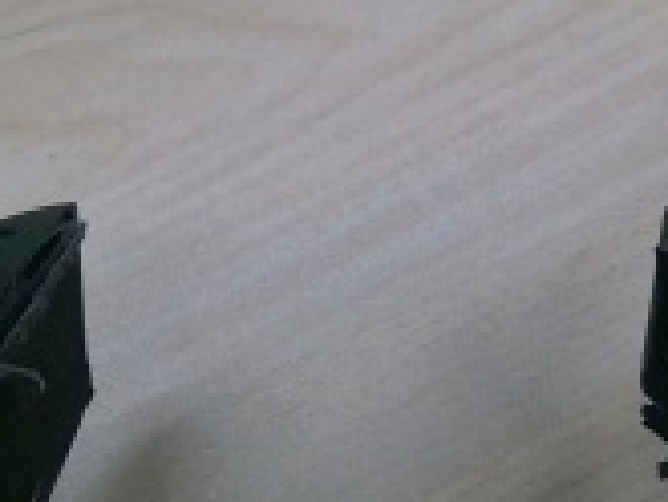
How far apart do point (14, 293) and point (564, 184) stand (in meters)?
0.086

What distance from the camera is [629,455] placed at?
0.116 meters

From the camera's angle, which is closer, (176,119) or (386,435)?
(386,435)

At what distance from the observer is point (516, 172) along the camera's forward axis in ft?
0.444

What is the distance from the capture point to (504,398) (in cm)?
11.9

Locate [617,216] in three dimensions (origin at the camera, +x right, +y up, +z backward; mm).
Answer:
(42, 5, -132)

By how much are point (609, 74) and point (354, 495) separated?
8.0cm

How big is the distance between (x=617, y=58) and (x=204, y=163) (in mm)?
70

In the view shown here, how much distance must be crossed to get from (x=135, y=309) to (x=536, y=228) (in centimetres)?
6.0

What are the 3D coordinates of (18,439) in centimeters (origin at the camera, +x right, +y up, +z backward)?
(-2.8, -1.7, -7.7)

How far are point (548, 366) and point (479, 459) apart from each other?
1.6cm

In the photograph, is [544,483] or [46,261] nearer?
[46,261]

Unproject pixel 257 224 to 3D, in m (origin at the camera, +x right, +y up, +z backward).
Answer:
(-0.012, 0.004, -0.131)

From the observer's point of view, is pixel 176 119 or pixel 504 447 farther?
pixel 176 119

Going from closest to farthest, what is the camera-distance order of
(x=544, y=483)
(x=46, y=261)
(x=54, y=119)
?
(x=46, y=261)
(x=544, y=483)
(x=54, y=119)

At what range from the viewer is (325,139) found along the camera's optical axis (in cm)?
13.8

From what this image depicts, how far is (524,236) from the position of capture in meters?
0.130

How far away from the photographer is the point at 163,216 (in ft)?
0.430

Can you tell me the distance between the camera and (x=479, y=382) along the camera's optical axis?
120mm

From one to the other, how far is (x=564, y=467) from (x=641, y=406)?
14 mm

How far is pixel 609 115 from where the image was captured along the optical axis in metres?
0.141

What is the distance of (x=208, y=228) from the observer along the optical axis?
130 mm

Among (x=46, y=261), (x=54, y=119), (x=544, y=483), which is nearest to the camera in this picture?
(x=46, y=261)
